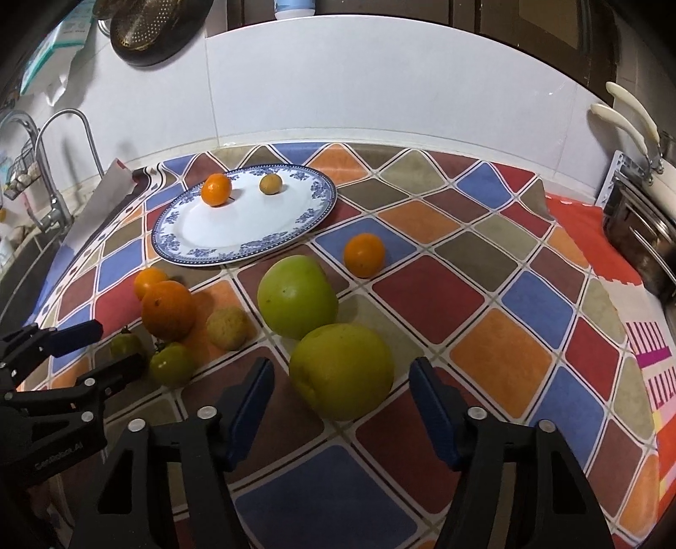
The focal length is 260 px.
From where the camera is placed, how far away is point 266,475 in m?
0.105

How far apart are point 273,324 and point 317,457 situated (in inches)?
3.06

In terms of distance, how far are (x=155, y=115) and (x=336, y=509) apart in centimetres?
57.2

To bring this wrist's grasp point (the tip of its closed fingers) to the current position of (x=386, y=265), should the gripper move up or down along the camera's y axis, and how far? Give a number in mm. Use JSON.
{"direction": "up", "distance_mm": 57}

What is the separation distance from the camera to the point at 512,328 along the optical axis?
0.167 m

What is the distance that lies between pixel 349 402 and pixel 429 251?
0.165m

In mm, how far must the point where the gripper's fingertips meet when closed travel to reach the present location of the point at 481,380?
90

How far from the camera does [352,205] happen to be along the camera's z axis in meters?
0.280

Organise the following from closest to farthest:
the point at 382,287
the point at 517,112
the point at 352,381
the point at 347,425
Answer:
the point at 352,381, the point at 347,425, the point at 382,287, the point at 517,112

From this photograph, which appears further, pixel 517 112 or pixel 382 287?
pixel 517 112

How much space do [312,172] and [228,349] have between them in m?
0.254

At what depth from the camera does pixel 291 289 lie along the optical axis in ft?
0.446

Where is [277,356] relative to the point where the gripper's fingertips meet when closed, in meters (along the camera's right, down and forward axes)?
(-0.041, 0.005, 0.025)

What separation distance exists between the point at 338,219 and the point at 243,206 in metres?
0.115

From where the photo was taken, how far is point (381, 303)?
0.185 metres

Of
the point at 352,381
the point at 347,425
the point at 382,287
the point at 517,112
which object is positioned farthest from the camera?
the point at 517,112

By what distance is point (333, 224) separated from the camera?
0.254 metres

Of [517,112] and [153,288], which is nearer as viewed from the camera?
[153,288]

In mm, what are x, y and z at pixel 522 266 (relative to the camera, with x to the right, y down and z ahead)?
(182, -24, 216)

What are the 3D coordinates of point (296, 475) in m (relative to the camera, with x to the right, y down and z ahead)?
(-0.023, 0.094, 0.106)

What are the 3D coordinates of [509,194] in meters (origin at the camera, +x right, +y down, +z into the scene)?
(0.251, -0.144, 0.313)

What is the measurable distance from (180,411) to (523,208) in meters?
0.451

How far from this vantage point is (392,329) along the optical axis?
0.557 ft

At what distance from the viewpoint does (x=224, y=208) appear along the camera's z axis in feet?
0.909

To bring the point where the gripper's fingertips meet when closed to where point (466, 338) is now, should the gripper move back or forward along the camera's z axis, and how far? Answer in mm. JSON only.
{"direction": "forward", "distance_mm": 34}

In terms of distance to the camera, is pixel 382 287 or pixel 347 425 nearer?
pixel 347 425

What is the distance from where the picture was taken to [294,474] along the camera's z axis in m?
0.107
